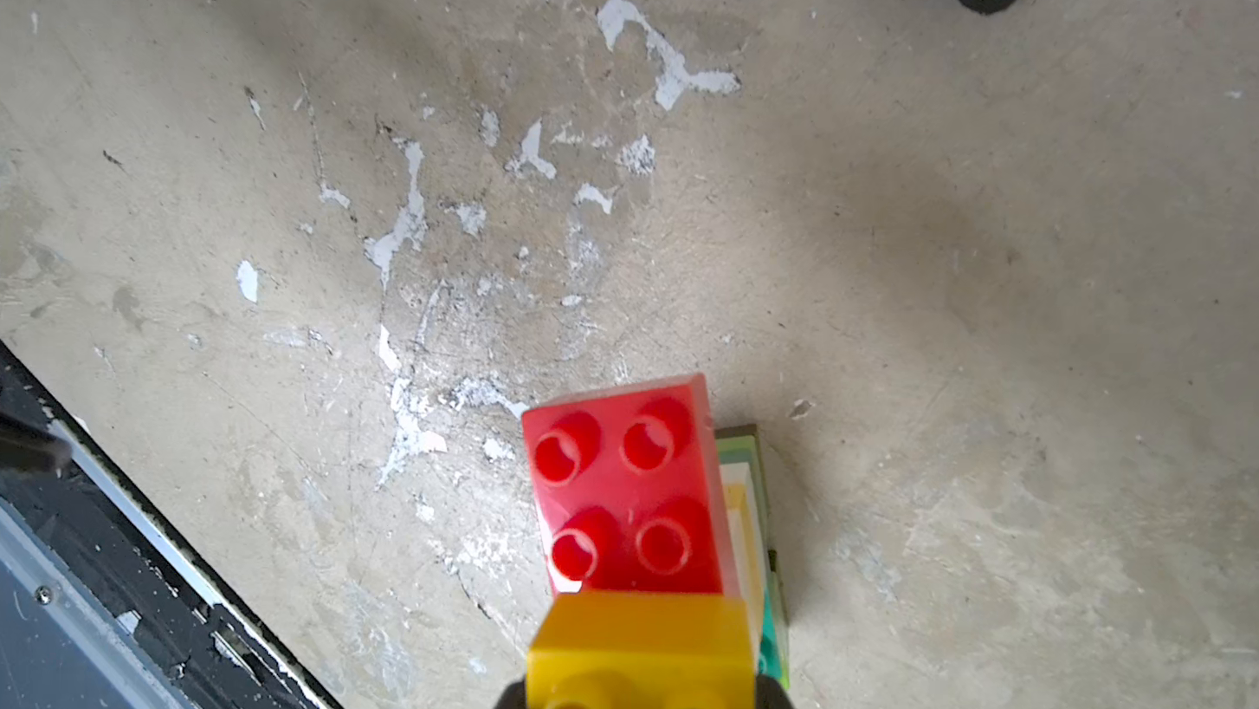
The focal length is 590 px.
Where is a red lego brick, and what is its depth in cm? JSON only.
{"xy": [623, 456], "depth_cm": 10.0}
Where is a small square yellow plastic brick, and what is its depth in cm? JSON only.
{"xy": [641, 661], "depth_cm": 8.1}
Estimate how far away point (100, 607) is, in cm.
31.5
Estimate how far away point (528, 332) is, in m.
0.247
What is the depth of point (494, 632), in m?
0.266
